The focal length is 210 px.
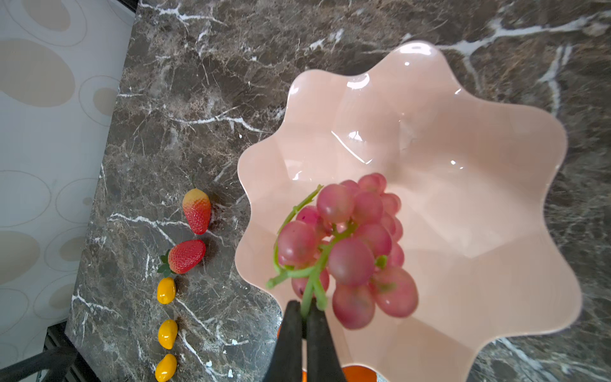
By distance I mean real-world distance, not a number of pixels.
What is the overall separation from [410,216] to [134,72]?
561 millimetres

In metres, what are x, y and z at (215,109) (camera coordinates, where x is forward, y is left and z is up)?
(0.333, 0.140, 0.115)

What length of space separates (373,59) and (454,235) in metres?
0.189

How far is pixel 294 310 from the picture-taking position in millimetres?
84

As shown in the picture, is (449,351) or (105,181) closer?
(449,351)

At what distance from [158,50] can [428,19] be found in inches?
17.83

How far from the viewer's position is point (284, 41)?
0.291 meters

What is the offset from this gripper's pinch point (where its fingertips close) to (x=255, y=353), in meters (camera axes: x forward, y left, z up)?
(0.179, 0.063, -0.147)

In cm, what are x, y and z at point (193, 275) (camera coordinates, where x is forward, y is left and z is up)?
(32.8, 17.3, -12.5)

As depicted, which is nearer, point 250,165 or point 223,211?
point 250,165

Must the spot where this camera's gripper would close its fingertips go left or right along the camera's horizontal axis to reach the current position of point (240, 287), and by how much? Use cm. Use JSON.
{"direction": "left", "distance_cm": 8.8}

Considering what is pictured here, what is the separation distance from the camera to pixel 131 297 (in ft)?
1.264

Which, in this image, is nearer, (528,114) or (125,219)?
(528,114)

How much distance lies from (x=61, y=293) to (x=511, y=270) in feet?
2.701

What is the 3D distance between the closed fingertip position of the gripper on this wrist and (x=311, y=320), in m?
0.017

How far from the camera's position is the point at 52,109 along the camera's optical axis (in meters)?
0.427

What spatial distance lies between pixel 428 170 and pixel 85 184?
69.4 cm

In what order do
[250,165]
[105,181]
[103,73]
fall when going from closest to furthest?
[250,165] < [105,181] < [103,73]

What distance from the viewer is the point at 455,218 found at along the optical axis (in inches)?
7.12

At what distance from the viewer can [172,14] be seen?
396mm

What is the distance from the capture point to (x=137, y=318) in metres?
0.375

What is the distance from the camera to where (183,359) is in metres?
0.323

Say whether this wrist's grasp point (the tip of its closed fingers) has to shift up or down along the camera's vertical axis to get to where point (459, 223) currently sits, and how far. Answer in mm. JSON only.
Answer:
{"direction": "up", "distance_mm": 23}

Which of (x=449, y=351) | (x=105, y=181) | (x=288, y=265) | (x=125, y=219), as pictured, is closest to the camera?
(x=288, y=265)

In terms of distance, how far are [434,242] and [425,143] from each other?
0.083m

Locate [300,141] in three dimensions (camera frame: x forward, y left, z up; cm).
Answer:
(22.7, 0.5, 4.6)

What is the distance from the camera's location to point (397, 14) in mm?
233
